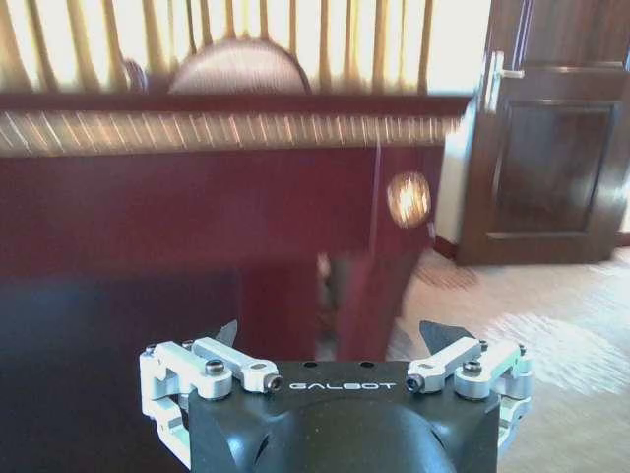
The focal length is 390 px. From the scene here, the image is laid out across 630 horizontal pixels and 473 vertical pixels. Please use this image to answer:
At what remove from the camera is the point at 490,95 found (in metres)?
1.653

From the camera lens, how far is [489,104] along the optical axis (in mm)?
1669

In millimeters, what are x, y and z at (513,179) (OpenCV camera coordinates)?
(947, -278, 1794)

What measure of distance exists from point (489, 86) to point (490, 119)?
141 millimetres

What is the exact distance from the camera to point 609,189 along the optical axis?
184.9cm

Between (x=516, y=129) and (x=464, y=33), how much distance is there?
1.574ft

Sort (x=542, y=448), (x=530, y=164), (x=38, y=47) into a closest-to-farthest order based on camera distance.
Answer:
1. (x=542, y=448)
2. (x=38, y=47)
3. (x=530, y=164)

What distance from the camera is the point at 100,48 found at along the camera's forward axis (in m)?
1.575

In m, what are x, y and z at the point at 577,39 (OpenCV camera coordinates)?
(1.123, -0.840, 1.611)

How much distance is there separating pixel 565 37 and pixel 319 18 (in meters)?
1.057

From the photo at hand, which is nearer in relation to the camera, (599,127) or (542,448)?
(542,448)

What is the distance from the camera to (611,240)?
6.430ft

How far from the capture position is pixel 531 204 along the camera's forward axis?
6.054 feet

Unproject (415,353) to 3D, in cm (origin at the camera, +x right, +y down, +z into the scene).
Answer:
(35.5, 38.6, 130.0)

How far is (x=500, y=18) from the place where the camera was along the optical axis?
1573 mm

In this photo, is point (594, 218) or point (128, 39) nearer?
point (128, 39)

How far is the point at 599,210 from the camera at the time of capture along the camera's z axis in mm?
1891

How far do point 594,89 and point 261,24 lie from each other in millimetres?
1493

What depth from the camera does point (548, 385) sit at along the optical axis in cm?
114.1

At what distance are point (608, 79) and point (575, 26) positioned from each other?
276mm

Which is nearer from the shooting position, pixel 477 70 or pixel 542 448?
pixel 542 448

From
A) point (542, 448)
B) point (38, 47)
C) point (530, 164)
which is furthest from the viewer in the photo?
point (530, 164)

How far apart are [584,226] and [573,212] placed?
0.104 m
